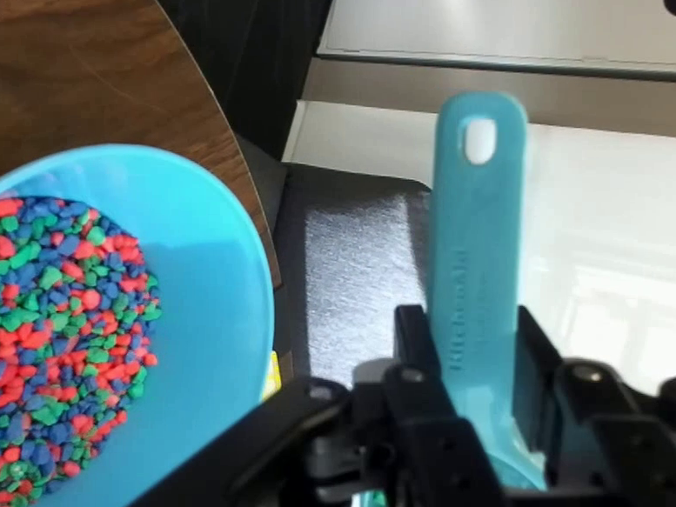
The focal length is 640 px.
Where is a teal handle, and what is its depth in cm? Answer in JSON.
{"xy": [478, 189], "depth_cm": 15.0}
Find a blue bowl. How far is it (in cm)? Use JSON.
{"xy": [157, 193], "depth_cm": 23.9}
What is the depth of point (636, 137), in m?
1.295
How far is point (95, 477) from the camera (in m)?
0.275
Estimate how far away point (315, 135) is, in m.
1.948
